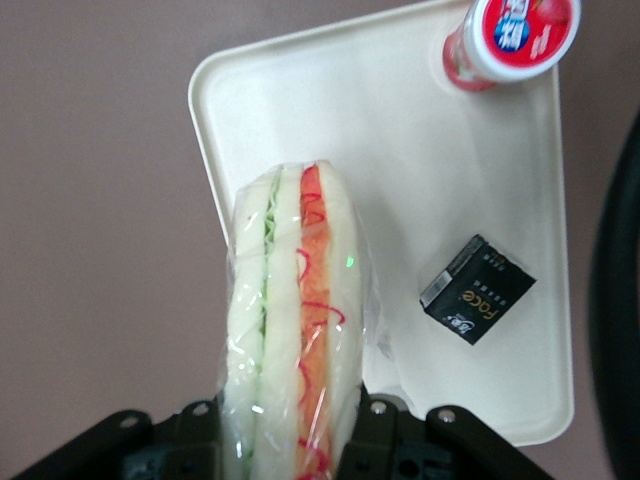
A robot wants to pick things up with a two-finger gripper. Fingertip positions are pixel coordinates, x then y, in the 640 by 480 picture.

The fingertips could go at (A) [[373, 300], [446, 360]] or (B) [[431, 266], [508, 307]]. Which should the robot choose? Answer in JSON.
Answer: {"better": "B", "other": "misses"}

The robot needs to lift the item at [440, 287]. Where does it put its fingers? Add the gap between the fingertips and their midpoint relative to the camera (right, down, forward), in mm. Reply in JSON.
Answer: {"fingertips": [[434, 323], [493, 233]], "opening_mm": 90, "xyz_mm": [114, 32, 316]}

